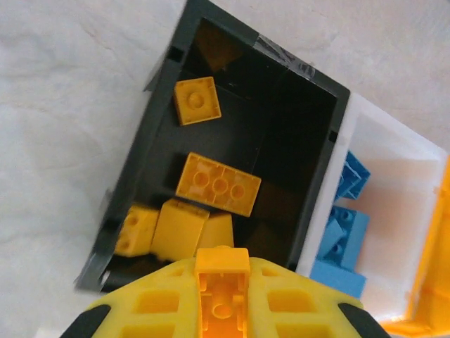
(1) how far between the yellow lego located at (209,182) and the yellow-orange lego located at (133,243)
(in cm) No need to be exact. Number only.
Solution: 7
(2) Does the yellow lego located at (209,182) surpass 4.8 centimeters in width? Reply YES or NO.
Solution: NO
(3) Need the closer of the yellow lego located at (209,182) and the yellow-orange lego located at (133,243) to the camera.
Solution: yellow-orange lego
